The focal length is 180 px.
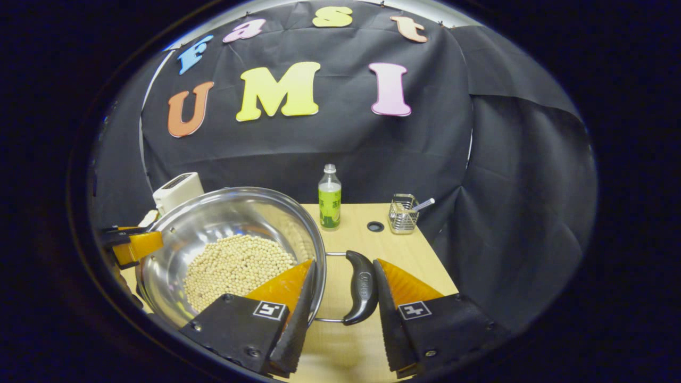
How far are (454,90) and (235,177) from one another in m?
1.14

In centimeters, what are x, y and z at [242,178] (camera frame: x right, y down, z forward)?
(-43.7, -8.8, 66.1)

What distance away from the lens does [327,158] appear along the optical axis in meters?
0.67

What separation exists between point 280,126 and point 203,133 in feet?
1.25

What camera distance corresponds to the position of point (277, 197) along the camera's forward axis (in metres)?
0.21

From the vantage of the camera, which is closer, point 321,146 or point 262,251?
point 262,251

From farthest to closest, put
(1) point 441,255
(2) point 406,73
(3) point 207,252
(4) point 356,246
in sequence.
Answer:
(1) point 441,255
(2) point 406,73
(4) point 356,246
(3) point 207,252

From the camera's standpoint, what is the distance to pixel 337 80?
539 millimetres

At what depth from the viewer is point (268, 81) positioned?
51.2cm

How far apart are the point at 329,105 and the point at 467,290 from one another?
46.81 inches

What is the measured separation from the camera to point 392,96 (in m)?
0.56

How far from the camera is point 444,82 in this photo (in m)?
0.53

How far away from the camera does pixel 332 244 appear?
44.5cm

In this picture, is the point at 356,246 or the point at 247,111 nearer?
the point at 356,246

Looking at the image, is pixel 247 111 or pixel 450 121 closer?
pixel 247 111

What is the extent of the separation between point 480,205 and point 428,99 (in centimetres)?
60.4

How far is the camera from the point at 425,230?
0.91m

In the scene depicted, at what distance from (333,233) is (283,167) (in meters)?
0.38

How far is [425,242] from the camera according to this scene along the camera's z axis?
0.45 m

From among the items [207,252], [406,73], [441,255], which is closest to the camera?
[207,252]

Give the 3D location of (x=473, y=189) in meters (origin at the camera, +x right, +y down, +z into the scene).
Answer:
(0.655, -0.036, 0.667)

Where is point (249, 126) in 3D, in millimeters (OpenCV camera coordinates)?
(-383, -328, 581)

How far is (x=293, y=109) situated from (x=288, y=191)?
396mm
